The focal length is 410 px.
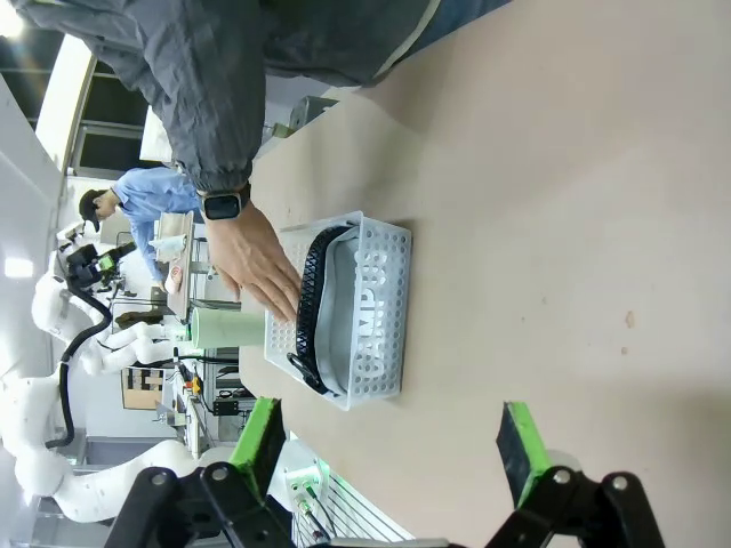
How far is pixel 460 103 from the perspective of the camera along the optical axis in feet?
1.34

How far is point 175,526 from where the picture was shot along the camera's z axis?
0.09 meters

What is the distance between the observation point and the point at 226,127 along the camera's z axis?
15.61 inches

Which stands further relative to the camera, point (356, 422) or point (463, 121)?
point (356, 422)

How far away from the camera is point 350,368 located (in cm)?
42.4

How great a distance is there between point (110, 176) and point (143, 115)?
0.86 metres

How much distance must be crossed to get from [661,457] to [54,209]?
17.927 ft

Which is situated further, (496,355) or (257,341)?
(257,341)

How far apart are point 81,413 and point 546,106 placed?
568.7cm

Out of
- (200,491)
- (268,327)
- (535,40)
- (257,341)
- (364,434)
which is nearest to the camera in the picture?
(200,491)

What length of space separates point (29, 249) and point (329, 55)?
14.498 feet

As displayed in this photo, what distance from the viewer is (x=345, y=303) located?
46.0 centimetres

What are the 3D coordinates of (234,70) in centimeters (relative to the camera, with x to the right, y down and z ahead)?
(-13.3, -21.4, 36.7)

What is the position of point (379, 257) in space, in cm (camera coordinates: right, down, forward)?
(1.4, -2.6, 44.5)

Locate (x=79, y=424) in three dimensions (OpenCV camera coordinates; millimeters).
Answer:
(-3654, 1812, 4160)

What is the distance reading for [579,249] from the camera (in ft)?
0.94

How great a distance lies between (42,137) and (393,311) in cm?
523.5

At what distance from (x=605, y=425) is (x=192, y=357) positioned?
6.774ft

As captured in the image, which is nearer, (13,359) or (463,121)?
(463,121)

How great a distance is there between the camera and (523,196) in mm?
337

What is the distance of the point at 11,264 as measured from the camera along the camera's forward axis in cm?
283.9

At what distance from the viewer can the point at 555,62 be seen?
304mm

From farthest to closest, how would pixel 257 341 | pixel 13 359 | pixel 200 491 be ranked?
pixel 13 359 > pixel 257 341 > pixel 200 491
